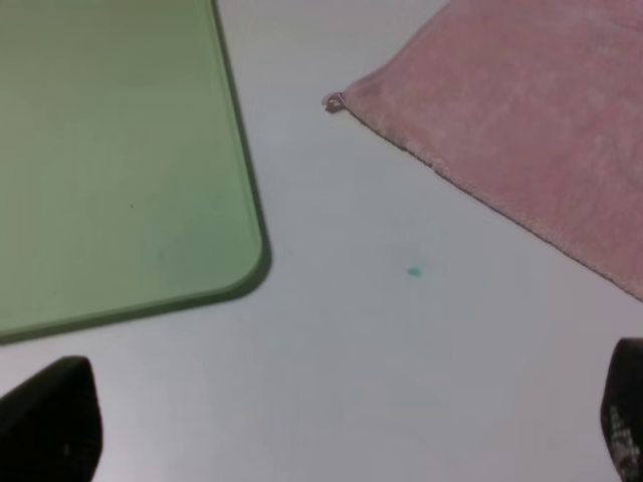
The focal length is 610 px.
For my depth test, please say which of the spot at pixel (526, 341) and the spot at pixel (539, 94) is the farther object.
The spot at pixel (539, 94).
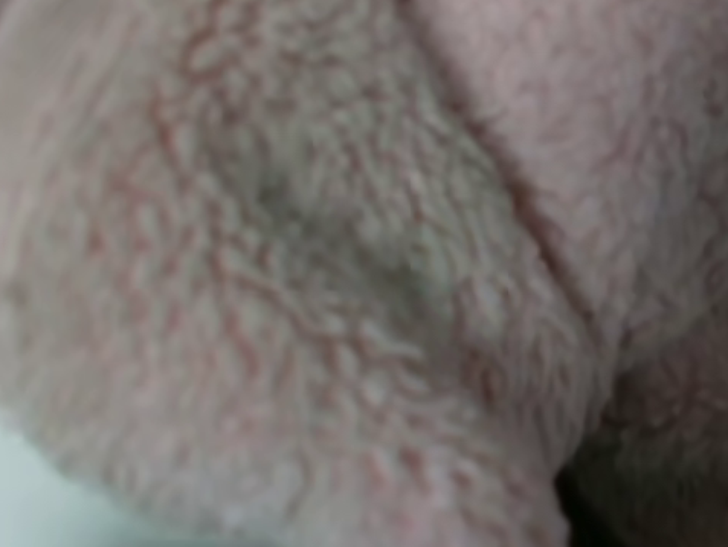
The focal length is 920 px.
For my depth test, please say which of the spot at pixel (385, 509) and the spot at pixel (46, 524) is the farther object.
The spot at pixel (46, 524).
